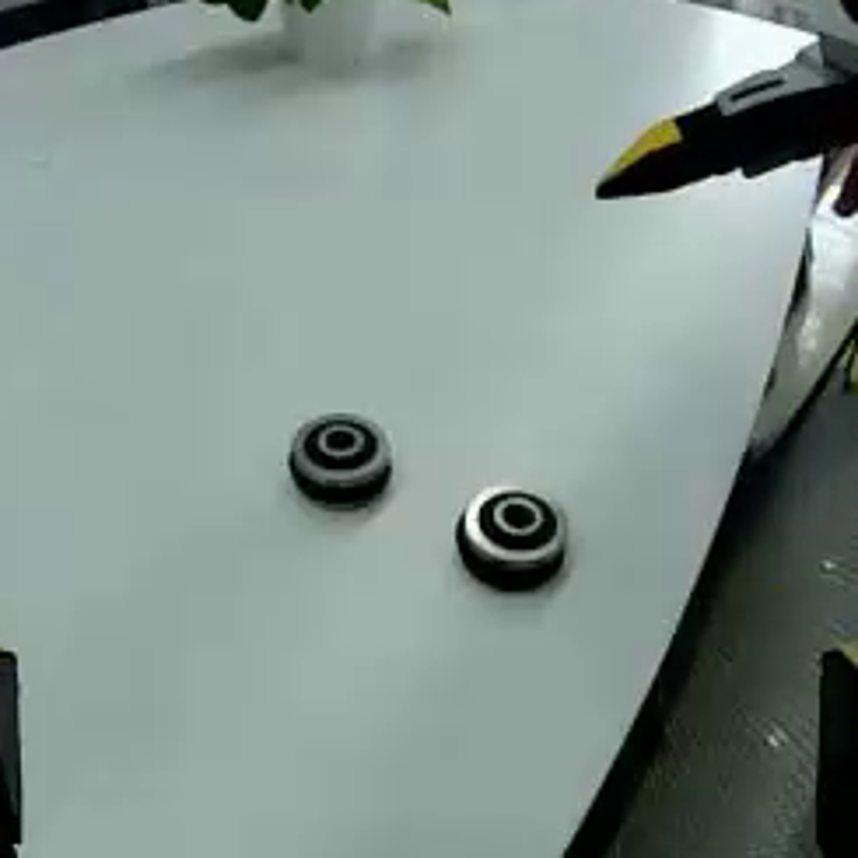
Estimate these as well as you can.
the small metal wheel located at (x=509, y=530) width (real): 42 mm
